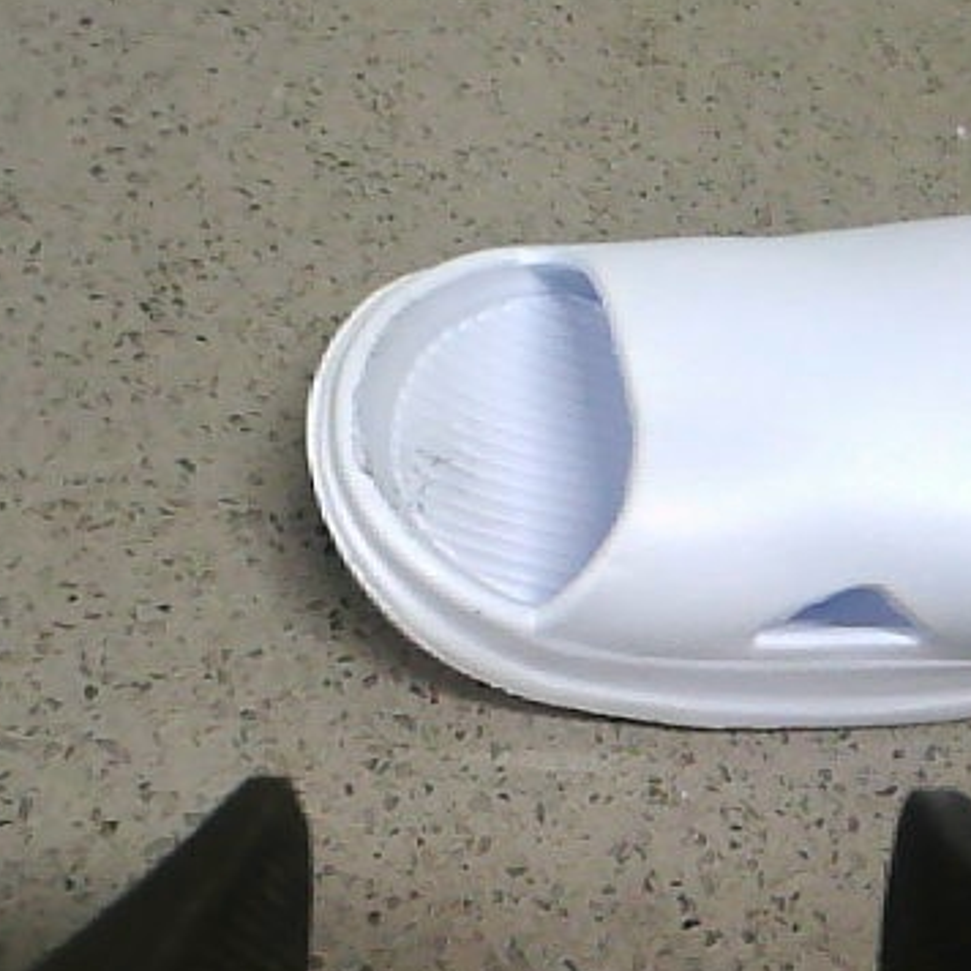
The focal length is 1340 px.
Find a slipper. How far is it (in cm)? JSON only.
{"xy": [699, 481], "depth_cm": 21.3}
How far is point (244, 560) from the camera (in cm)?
22.9
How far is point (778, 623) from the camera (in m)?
0.22
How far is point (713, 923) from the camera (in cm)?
22.3
